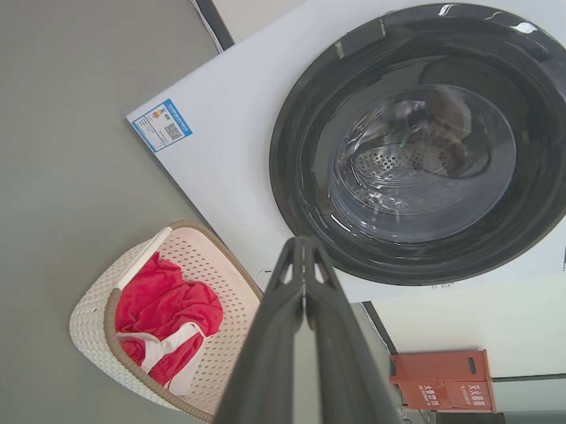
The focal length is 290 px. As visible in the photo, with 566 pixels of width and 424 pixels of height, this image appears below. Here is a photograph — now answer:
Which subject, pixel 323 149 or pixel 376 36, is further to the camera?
pixel 323 149

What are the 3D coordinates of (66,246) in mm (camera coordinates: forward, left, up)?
(476, 343, -55)

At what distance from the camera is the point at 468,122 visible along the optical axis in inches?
17.03

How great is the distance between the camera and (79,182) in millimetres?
514

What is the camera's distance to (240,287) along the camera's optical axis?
0.59 m

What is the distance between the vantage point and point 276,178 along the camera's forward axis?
0.53 m

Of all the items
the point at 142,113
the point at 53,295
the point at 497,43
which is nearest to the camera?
the point at 497,43

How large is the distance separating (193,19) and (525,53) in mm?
836

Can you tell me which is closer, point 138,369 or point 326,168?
point 138,369

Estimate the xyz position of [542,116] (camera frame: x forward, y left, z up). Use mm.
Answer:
(384, -386, 143)

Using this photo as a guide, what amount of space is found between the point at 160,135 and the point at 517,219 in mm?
685

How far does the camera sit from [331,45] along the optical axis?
0.39m

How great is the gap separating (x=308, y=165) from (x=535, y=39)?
362 mm

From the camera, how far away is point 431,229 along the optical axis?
1.831 ft

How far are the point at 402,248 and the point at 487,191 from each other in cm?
19.0

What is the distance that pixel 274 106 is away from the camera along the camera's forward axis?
476 mm

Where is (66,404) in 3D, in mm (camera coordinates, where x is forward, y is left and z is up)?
(422, 307, -274)

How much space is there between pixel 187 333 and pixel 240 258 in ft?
0.90

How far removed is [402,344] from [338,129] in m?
1.57

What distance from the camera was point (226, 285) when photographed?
1.965 feet

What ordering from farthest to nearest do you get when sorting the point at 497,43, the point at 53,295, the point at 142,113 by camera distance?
1. the point at 142,113
2. the point at 53,295
3. the point at 497,43

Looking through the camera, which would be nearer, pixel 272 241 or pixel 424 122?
pixel 424 122

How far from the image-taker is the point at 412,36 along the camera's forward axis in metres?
0.35
